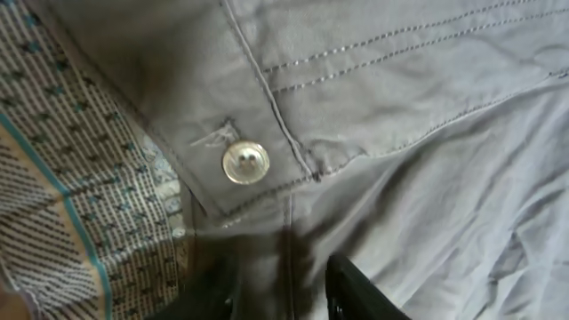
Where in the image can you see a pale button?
(245, 163)

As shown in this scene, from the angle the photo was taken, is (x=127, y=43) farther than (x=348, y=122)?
No

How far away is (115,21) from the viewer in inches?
3.02

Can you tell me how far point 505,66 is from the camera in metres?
0.137

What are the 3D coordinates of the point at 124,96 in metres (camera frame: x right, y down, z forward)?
(-0.046, -0.018, 0.083)

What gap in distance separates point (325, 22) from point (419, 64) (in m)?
0.046

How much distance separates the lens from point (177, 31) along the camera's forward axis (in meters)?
0.082

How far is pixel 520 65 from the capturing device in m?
0.137

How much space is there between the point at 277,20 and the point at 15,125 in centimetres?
7.8

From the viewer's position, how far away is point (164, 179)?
0.094 metres

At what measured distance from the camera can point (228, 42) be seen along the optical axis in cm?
8.5

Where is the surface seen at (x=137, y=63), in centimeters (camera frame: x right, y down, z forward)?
(-4.2, -2.8, 8.2)

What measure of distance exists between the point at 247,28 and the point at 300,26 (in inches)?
0.72

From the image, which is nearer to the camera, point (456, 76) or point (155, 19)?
point (155, 19)

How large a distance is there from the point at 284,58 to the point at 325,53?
16 millimetres

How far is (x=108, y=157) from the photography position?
0.282 feet

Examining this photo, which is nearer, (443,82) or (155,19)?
(155,19)

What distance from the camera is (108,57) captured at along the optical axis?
0.079m
